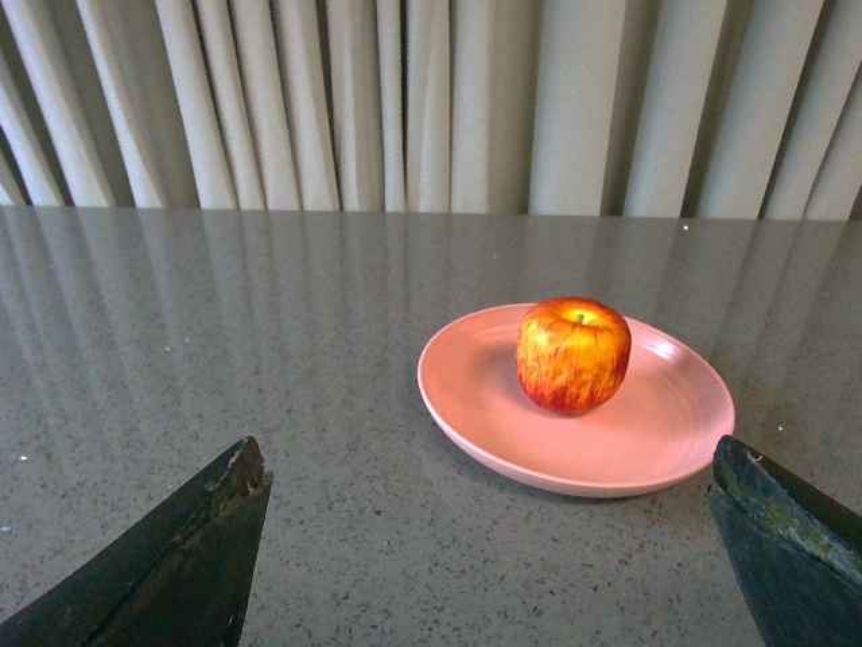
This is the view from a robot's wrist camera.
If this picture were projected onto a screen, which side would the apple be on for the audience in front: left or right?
right
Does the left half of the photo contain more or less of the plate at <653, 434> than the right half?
less
